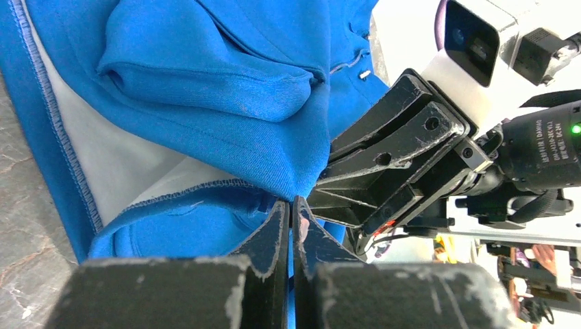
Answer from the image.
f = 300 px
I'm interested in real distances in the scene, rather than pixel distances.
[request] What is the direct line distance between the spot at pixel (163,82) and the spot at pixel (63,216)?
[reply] Straight-line distance, the spot at pixel (163,82) to the spot at pixel (63,216): 0.122 m.
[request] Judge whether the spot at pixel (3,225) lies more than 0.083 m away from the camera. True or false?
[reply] True.
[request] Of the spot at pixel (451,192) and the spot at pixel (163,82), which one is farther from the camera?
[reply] From the camera's viewpoint, the farther of the spot at pixel (163,82) and the spot at pixel (451,192) is the spot at pixel (451,192).
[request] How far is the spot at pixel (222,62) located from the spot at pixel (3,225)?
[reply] The actual distance between the spot at pixel (222,62) and the spot at pixel (3,225) is close to 0.174 m.
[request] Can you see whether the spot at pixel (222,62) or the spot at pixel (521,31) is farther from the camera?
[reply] Of the spot at pixel (222,62) and the spot at pixel (521,31), the one with the larger depth is the spot at pixel (222,62).
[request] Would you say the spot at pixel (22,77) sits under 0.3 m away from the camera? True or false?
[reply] True.
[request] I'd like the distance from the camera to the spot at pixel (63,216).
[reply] The distance between the lens and the spot at pixel (63,216) is 0.208 m.
